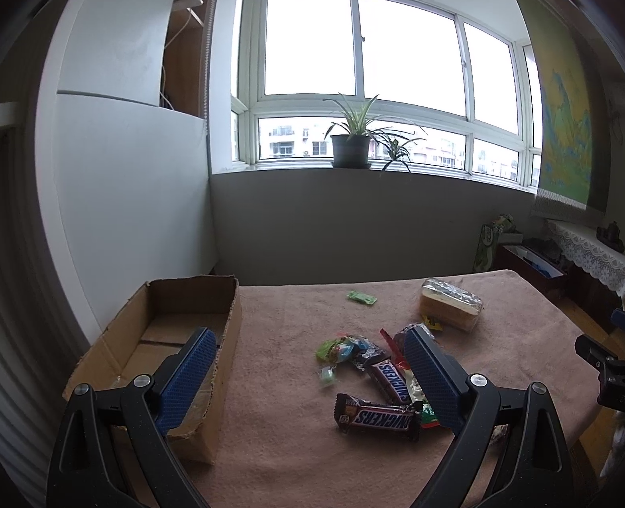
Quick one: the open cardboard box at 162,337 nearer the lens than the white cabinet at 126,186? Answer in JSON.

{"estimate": true}

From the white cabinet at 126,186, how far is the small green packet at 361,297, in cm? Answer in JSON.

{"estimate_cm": 47.5}

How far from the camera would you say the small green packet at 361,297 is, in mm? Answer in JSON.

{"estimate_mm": 410}

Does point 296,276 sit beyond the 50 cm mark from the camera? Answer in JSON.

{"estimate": true}

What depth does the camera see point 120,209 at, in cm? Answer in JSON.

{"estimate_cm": 33.1}

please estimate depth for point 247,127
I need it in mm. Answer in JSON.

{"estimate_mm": 1361}

